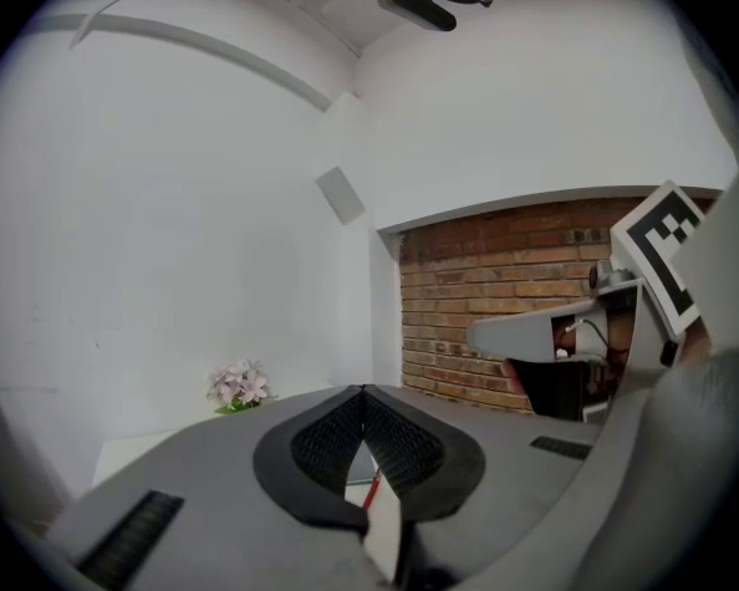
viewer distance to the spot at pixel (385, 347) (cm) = 82
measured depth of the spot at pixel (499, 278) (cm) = 63
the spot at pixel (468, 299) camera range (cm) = 71
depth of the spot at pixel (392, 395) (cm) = 9
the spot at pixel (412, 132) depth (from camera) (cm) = 67
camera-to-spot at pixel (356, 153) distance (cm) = 72
